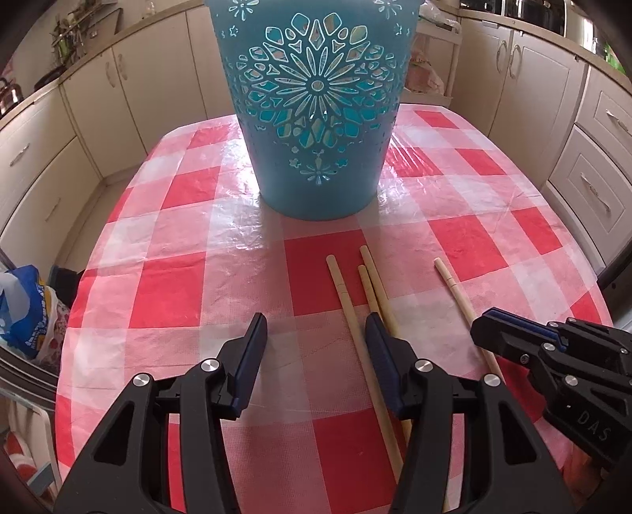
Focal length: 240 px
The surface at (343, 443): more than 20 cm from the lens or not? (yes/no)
no

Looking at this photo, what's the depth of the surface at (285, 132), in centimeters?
11.7 cm.

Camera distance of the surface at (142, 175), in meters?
0.227 m.

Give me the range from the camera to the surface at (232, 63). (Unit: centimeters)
Estimated at 9.2 cm.

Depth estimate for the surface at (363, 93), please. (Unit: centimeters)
About 9.8 cm from the camera.

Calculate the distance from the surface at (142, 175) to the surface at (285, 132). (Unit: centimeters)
roughly 22.3 cm

